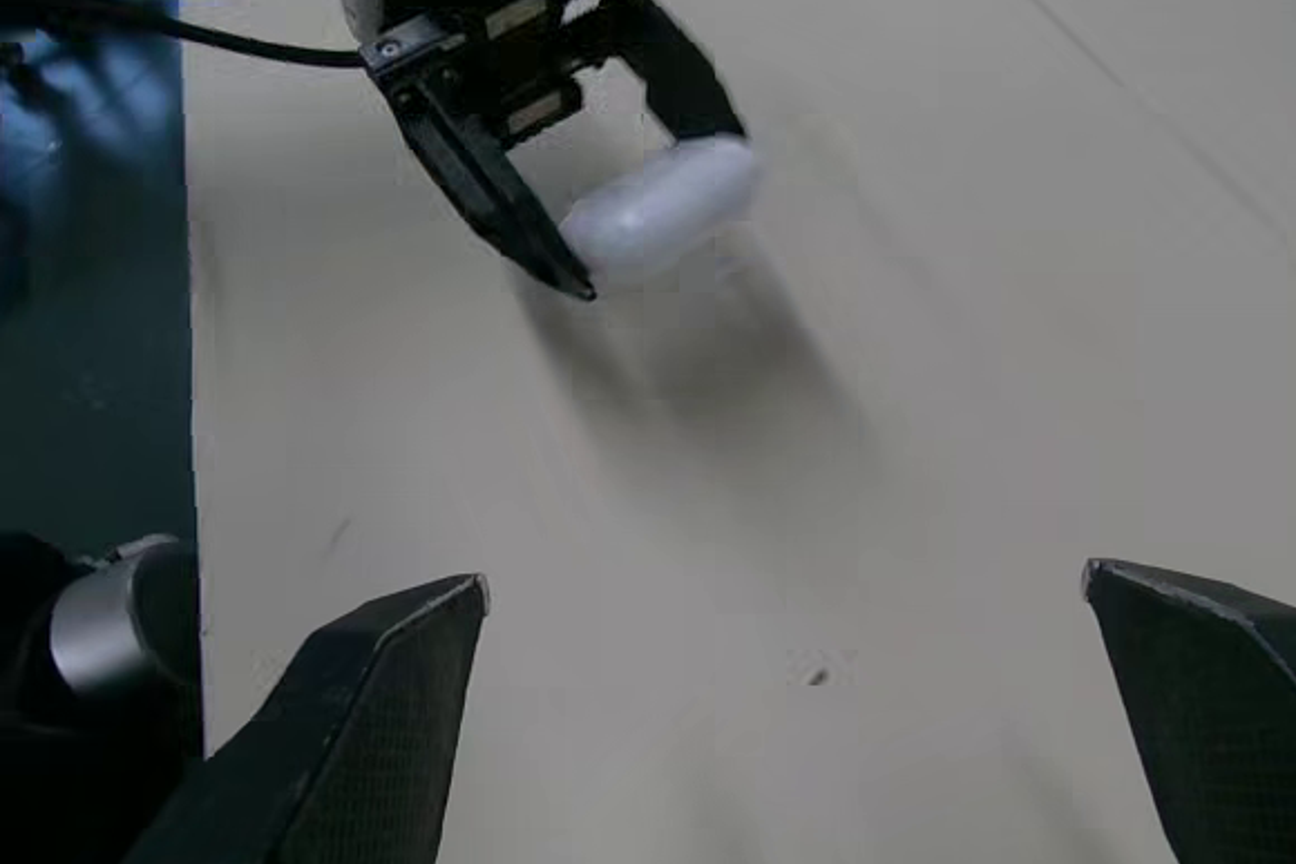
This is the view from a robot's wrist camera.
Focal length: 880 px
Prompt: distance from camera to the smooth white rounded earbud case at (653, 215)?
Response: Approximately 225 mm.

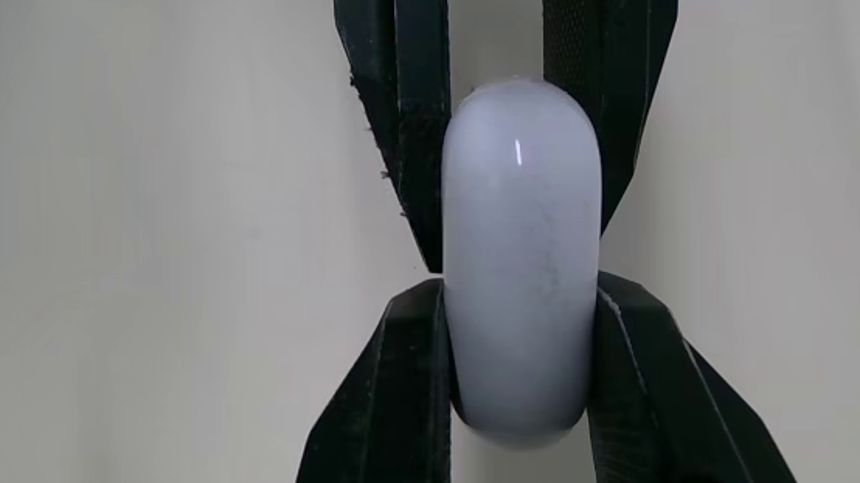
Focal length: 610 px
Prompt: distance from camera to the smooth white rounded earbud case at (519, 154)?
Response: Approximately 74 mm.

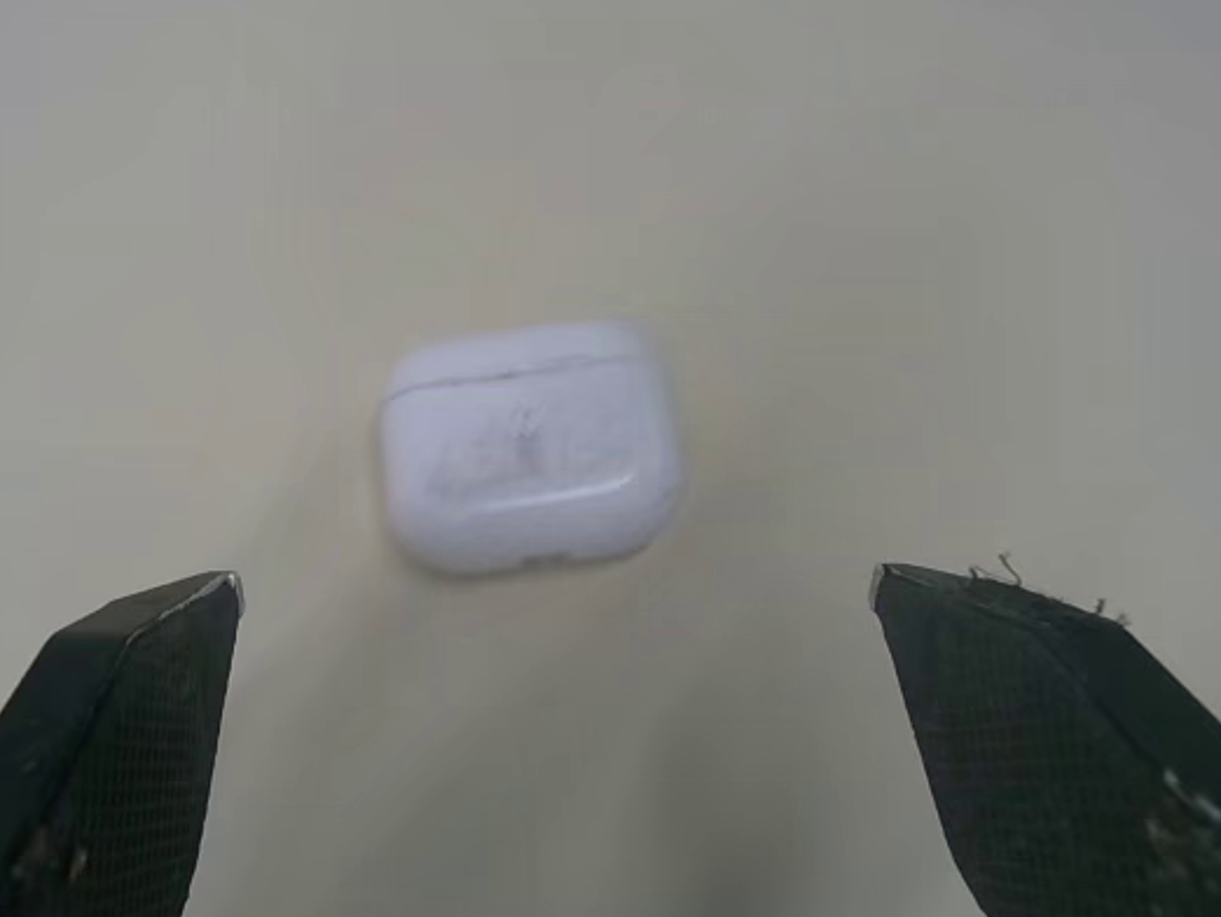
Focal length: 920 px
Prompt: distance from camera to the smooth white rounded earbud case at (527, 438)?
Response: Approximately 145 mm.

